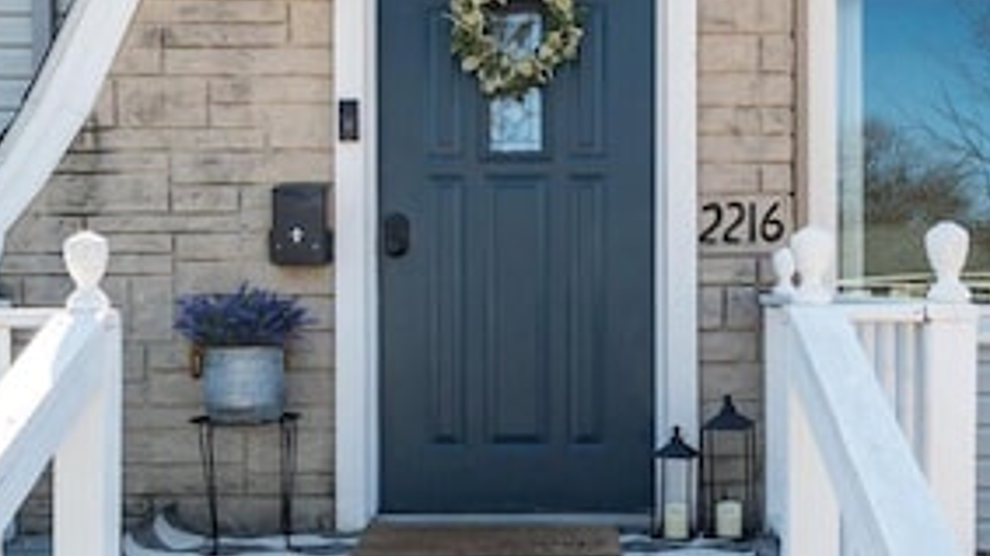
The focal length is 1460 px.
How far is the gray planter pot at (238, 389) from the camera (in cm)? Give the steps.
Edges: (200, 382), (286, 382)
Actual size ~ 28.1 cm
Apparent size = 286 - 200 = 86 px
Distance from the camera = focal length * actual size / apparent size = 1460 * 28.1 / 86 = 477.0 cm
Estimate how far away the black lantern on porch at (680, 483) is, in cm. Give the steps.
Edges: (677, 426), (677, 542)
Actual size ~ 38.1 cm
Apparent size = 542 - 426 = 116 px
Distance from the camera = focal length * actual size / apparent size = 1460 * 38.1 / 116 = 479.5 cm
